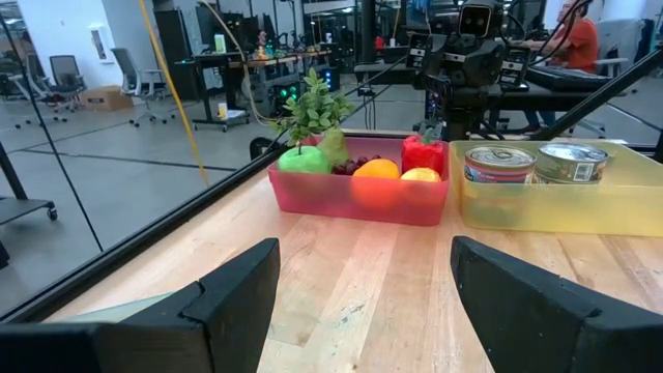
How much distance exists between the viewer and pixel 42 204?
2.372 metres

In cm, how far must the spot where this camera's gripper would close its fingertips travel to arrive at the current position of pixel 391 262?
27.8

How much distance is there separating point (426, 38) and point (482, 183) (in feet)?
0.904

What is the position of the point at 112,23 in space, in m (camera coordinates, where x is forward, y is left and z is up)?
(4.726, 3.162, 2.377)

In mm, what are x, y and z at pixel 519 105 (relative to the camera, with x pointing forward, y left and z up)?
(1010, -561, 258)

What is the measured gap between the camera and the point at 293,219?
48.4 cm

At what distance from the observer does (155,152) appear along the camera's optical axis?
3739mm

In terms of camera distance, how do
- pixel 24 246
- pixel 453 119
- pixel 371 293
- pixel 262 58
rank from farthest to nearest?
1. pixel 262 58
2. pixel 24 246
3. pixel 453 119
4. pixel 371 293

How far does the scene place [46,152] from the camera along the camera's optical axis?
391.2 centimetres

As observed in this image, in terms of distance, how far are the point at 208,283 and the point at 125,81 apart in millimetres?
6065

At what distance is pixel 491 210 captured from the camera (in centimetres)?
39.7

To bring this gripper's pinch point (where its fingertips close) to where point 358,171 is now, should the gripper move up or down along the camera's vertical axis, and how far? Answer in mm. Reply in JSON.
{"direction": "up", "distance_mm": 45}

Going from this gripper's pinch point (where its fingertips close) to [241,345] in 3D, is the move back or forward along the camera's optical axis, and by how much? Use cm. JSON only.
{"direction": "back", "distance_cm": 3.4}

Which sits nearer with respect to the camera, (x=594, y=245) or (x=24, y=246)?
(x=594, y=245)

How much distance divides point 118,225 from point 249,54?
316.9cm

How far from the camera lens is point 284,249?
41.3 centimetres

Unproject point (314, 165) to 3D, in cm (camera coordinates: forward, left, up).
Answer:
(47.9, 2.8, 3.5)

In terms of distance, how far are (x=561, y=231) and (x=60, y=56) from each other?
20.874 feet

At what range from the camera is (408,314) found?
0.303 meters

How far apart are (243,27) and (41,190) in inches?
119.53

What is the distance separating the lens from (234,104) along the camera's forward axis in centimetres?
466.6

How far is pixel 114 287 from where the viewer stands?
0.359 metres

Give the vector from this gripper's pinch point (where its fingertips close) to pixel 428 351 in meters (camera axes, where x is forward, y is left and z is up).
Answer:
(0.157, -0.065, -0.110)

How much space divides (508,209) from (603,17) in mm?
4421

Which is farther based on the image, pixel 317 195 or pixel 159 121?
pixel 159 121

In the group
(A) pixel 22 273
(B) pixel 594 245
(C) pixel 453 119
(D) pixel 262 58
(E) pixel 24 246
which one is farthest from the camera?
(D) pixel 262 58

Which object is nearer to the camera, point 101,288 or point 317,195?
point 101,288
